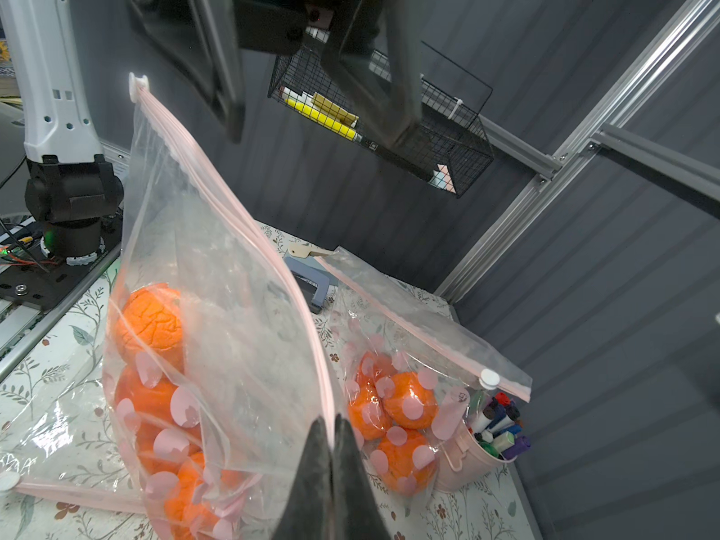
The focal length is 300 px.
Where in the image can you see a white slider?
(137, 83)

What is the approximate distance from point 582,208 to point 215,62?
0.719 m

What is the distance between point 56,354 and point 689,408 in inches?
30.43

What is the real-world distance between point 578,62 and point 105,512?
90.4 centimetres

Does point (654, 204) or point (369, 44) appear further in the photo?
point (654, 204)

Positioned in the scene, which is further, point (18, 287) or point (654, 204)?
point (654, 204)

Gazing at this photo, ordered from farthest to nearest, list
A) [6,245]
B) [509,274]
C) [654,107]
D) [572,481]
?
1. [509,274]
2. [654,107]
3. [572,481]
4. [6,245]

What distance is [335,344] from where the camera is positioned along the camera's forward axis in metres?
0.540

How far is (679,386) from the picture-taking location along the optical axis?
43.9 cm

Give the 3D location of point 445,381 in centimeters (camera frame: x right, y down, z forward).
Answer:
(10.8, 13.4, 40.4)

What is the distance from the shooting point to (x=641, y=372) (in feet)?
1.567

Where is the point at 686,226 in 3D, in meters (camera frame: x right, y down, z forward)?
(0.470, -0.060, 0.482)

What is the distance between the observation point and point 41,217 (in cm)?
32.9

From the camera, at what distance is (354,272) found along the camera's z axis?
0.409m

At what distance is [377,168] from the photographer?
26.74 inches

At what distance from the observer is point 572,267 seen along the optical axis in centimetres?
61.4

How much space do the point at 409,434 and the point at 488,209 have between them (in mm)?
541

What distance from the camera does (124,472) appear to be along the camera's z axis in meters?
0.284
